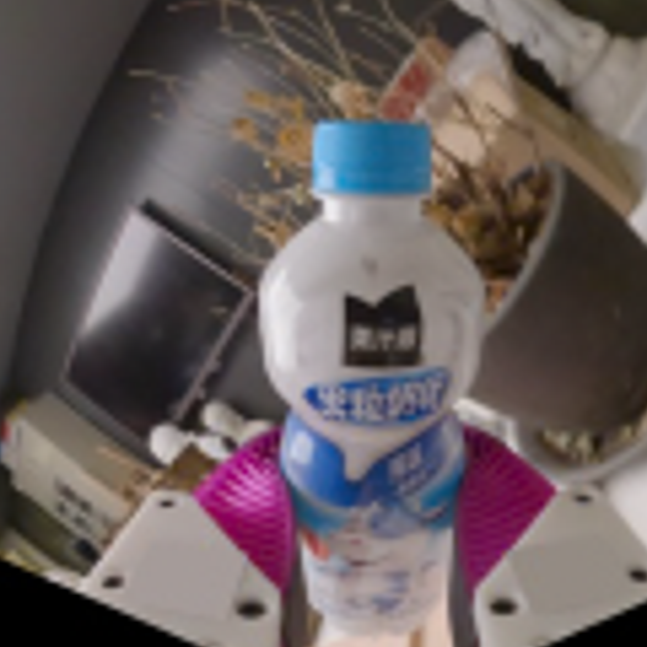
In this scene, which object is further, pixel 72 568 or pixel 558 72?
pixel 72 568

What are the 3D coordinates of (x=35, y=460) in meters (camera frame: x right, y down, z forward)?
(-2.490, 1.285, 3.344)

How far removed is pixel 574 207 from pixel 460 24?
7.835 ft

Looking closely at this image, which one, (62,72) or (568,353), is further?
(62,72)

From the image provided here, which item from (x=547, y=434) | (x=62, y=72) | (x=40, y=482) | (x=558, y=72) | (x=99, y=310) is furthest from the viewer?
(x=40, y=482)

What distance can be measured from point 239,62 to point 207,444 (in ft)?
7.701

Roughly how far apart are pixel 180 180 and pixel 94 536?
326.5 centimetres

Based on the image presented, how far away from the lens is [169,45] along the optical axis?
7.493 ft

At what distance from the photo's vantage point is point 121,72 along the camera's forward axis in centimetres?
237.6

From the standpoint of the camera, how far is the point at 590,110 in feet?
5.368

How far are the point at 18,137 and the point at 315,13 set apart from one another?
1.795m

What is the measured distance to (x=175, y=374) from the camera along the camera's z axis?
2934mm

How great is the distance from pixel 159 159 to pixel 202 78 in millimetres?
534

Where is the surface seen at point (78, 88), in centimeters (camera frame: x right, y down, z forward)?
(-150.0, -129.1, 224.7)

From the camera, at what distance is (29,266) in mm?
2903

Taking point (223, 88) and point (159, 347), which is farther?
point (159, 347)

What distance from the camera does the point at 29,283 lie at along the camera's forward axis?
2987 mm

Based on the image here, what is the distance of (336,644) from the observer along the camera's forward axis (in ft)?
1.964

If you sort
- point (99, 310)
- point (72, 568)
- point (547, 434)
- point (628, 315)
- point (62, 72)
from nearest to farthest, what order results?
1. point (628, 315)
2. point (547, 434)
3. point (62, 72)
4. point (99, 310)
5. point (72, 568)

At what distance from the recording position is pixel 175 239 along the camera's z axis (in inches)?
102.23

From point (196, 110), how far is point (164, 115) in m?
0.212

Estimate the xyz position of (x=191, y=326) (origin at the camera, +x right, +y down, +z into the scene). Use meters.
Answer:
(-0.800, 0.035, 2.783)

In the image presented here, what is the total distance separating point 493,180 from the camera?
14.03 inches
